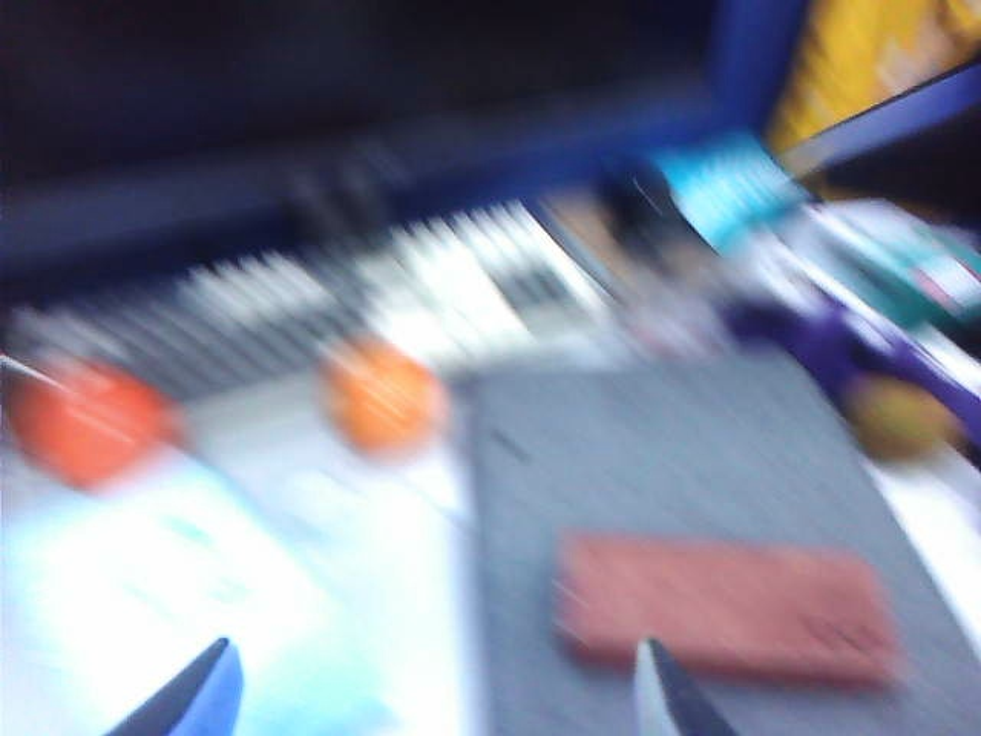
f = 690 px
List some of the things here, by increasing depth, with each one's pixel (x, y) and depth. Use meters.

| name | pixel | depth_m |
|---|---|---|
| blue monitor | [149, 134] | 0.405 |
| orange ball | [98, 420] | 0.411 |
| orange ball | [382, 399] | 0.474 |
| gray mat | [741, 446] | 0.482 |
| brown ball | [889, 417] | 0.497 |
| black keyboard | [459, 292] | 0.607 |

